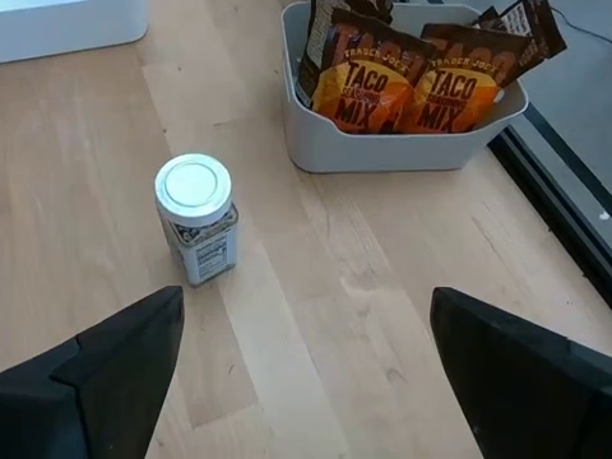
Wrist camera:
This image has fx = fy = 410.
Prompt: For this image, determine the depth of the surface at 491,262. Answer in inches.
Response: 14.5 in

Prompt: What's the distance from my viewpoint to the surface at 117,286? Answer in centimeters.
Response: 30.5 cm

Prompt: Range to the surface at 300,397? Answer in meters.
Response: 0.291 m

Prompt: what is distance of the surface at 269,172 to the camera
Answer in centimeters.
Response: 37.6 cm

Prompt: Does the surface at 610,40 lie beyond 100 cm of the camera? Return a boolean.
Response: true

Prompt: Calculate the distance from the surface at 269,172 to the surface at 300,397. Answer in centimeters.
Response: 19.3 cm

